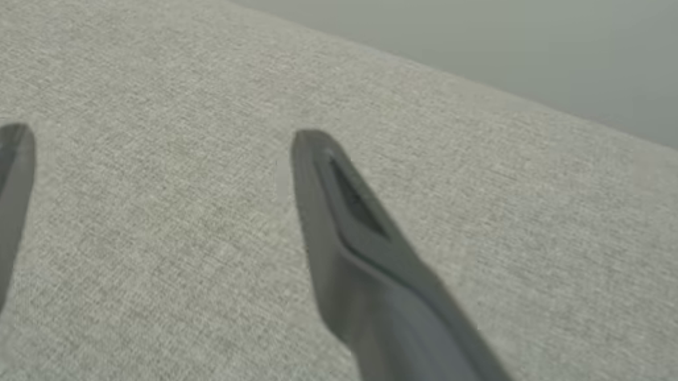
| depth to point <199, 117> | 27.0 centimetres |
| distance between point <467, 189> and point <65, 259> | 15.3 centimetres |
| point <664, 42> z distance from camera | 50.0 centimetres |
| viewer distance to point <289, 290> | 21.2 centimetres |
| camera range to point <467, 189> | 27.2 centimetres |
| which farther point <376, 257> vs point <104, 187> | point <104, 187> |
